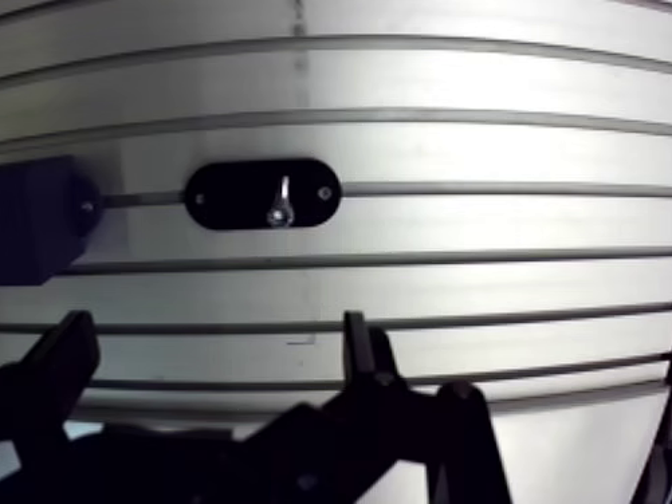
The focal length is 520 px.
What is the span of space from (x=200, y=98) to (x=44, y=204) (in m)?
0.12

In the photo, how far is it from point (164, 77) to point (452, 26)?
0.20 m

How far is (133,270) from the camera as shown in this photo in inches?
14.25

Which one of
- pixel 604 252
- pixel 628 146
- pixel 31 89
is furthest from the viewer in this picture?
pixel 604 252

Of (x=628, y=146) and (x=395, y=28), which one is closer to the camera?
(x=395, y=28)

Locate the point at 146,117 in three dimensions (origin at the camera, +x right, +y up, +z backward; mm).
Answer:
(-128, 93, -325)

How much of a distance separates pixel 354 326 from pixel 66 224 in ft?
0.83

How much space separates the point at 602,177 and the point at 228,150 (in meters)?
0.27

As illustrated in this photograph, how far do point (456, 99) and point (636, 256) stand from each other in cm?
19.9

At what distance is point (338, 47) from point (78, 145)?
19.5cm

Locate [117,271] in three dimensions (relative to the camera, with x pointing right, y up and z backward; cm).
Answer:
(-16.3, -1.4, -36.1)

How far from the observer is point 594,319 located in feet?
1.25

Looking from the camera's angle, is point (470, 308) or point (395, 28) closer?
point (395, 28)

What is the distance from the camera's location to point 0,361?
14.68 inches

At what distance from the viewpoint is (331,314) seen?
0.37 metres

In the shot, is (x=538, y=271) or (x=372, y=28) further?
(x=538, y=271)

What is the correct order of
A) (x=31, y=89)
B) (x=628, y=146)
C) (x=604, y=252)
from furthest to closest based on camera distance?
(x=604, y=252), (x=628, y=146), (x=31, y=89)

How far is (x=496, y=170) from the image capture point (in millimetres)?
344

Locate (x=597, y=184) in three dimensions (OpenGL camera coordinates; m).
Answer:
(0.200, 0.052, -0.354)

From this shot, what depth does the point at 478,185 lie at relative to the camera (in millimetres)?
352

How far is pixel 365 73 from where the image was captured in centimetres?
32.4

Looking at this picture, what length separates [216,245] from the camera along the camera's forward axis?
35.3 centimetres

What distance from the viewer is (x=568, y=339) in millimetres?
384
